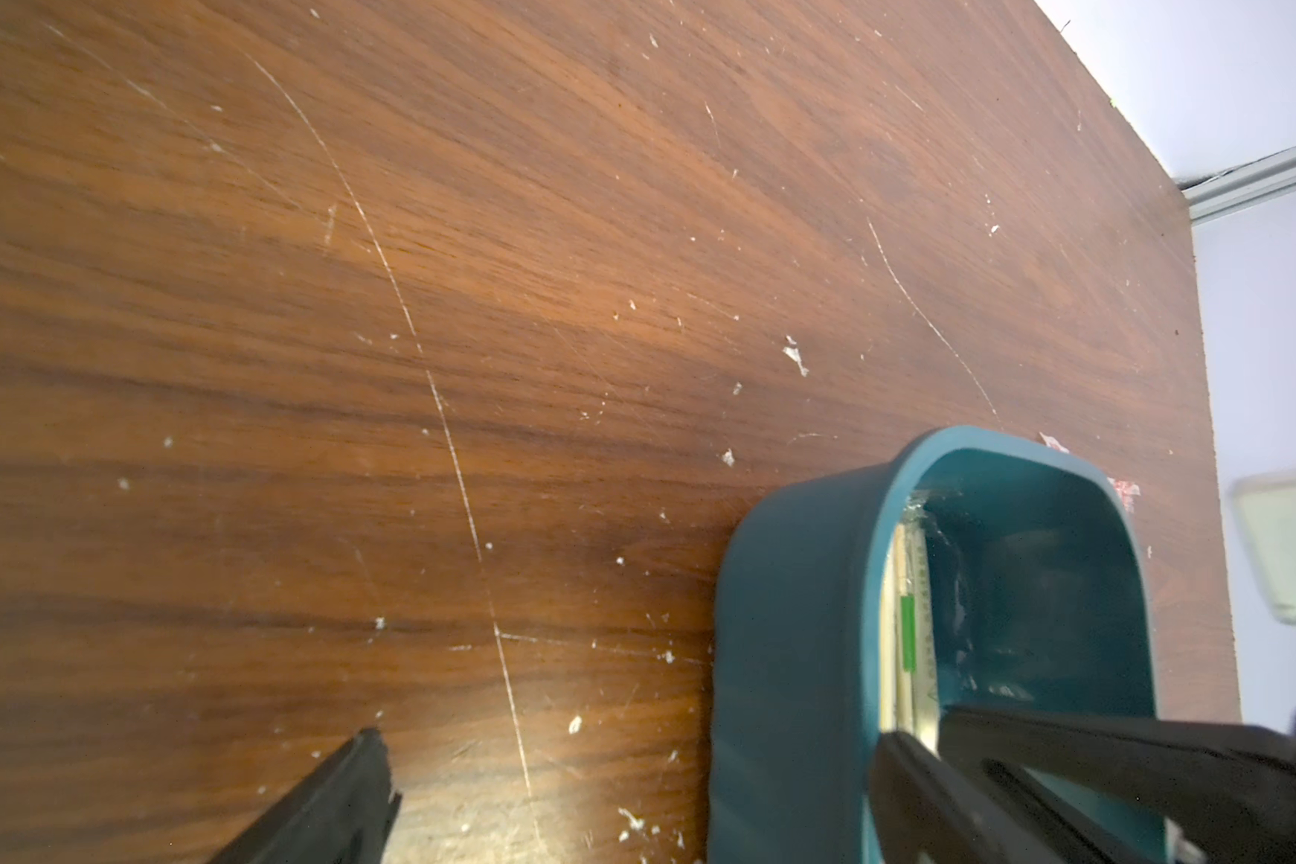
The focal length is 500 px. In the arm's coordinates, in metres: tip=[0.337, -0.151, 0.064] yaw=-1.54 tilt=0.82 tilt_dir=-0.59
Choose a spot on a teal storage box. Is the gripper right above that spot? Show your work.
Teal storage box: pixel (1034, 564)
Spot straight below the gripper: (533, 679)
Error right in the image ≈ 0.196 m
Error up in the image ≈ 0.025 m
Image right, in the arm's axes = (cos(yaw), sin(yaw)) = (cos(-1.54), sin(-1.54)) = (0.031, -1.000)
Image up, in the arm's axes = (-sin(yaw), cos(yaw)) = (1.000, 0.031)
Move = error right × image right + error up × image up = 0.196 × (0.031, -1.000) + 0.025 × (1.000, 0.031) = (0.031, -0.195) m
Target = tip + move = (0.337, -0.151) + (0.031, -0.195) = (0.368, -0.346) m
Length of the move = √(0.031² + (-0.195)²) = 0.197 m
Lined up (within 0.02 m)? 0.197 ≥ 0.02, so no
